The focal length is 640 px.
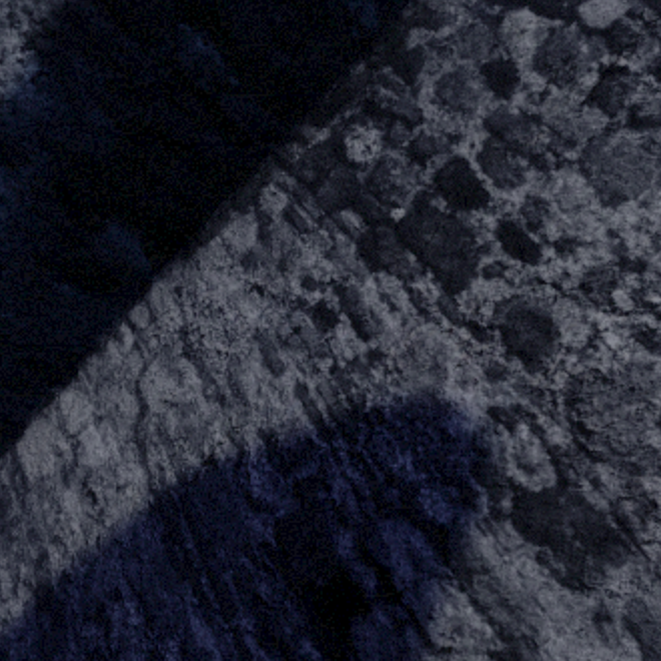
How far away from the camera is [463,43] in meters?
2.31

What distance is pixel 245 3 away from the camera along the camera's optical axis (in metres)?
2.16

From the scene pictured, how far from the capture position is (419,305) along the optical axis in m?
2.07

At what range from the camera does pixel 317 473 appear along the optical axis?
2.05 metres

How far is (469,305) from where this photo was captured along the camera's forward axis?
6.52 feet

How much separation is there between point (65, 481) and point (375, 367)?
1482mm

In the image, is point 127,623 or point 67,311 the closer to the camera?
point 127,623

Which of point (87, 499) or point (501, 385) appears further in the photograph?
point (87, 499)

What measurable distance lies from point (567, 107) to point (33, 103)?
5.32ft

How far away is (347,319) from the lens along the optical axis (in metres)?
2.19

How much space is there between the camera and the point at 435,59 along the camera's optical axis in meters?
2.35

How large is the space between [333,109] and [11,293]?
1.40 meters

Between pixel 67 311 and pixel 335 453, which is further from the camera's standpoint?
pixel 67 311

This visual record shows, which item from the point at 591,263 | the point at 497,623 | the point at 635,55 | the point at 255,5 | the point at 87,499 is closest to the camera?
the point at 497,623

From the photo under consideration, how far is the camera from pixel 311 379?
7.15 ft

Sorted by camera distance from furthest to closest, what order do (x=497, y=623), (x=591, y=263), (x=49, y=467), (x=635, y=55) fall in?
(x=49, y=467) → (x=635, y=55) → (x=591, y=263) → (x=497, y=623)

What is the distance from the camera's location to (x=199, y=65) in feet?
7.27

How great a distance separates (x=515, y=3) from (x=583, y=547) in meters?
1.74

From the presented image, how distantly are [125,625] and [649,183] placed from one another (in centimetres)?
224

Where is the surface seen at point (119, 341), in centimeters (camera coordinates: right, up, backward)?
(-91, -6, -272)

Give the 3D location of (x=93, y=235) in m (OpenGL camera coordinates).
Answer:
(-0.90, 0.35, -2.43)

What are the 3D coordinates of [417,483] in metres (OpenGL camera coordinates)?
(0.26, -0.47, -1.88)

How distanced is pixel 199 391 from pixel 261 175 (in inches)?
34.9
